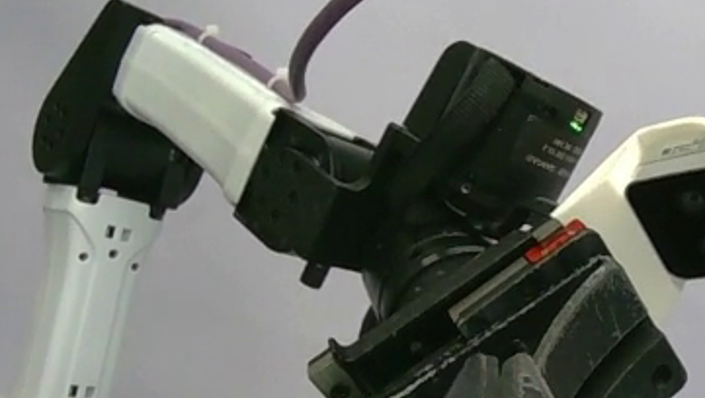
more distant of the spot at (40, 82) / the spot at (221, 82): spot at (40, 82)
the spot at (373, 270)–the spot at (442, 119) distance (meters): 0.065
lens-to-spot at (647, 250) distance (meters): 0.259
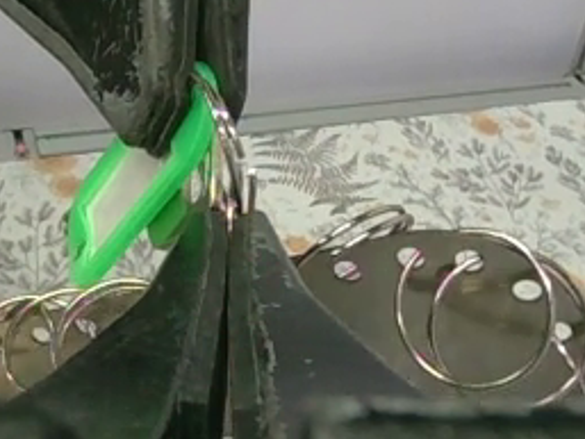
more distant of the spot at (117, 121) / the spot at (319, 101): spot at (319, 101)
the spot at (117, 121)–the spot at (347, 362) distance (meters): 0.083
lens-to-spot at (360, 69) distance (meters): 1.027
